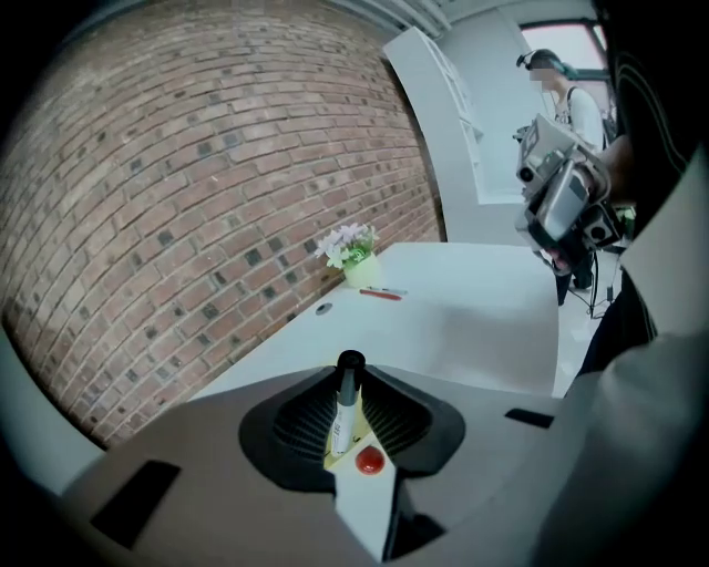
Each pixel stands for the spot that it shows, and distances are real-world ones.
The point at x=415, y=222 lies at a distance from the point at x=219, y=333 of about 106.9 cm.
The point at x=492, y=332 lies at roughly 23.7 cm from the camera.
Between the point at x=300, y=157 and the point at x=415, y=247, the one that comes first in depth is the point at x=300, y=157.
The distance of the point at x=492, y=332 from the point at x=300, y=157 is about 70.0 cm.
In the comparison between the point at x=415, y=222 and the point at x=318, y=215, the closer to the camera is the point at x=318, y=215.
